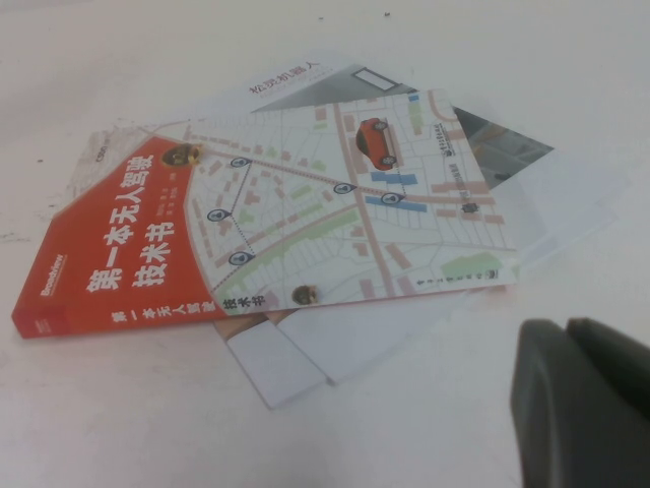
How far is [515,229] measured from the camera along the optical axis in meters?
0.34

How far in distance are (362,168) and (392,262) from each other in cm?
8.5

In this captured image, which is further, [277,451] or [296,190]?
[296,190]

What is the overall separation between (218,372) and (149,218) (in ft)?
0.36

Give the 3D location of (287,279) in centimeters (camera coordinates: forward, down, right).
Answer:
(30.3, 1.4, -1.4)

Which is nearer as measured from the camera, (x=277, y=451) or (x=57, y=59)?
(x=277, y=451)

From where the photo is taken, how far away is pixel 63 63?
590 millimetres

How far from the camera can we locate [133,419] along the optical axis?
27.2 centimetres

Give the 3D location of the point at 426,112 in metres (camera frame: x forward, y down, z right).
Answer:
(0.408, -0.092, 0.072)

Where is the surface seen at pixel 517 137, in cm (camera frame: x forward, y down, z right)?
(40.4, -7.4, 13.1)

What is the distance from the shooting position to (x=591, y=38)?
1.646 ft

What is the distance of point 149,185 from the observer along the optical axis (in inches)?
14.81

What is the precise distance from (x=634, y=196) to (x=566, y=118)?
91mm

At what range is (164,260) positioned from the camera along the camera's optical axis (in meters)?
0.32

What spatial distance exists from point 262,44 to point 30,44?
25.7 cm

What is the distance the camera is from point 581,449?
7.0 centimetres

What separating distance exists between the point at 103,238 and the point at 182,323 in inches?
2.84

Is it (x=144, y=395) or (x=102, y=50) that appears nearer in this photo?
(x=144, y=395)

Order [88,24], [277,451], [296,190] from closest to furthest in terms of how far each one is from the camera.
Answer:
[277,451], [296,190], [88,24]

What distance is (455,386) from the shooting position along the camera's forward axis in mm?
265

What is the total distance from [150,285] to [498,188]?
20.6 cm

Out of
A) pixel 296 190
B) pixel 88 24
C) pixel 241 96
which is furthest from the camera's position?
pixel 88 24

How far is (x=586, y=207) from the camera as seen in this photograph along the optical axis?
0.34m
